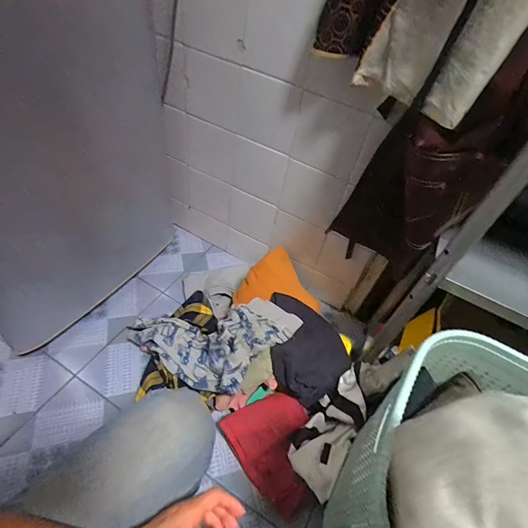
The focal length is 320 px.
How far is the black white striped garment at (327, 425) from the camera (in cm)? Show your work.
Opposite edges: (360, 363), (304, 481)
Actual span ≈ 27.3 cm
Span in pixels = sqrt((360 - 304)^2 + (481 - 363)^2) = 131 px
Distance = focal length * actual span / span in pixels = 320 * 27.3 / 131 = 66.7 cm
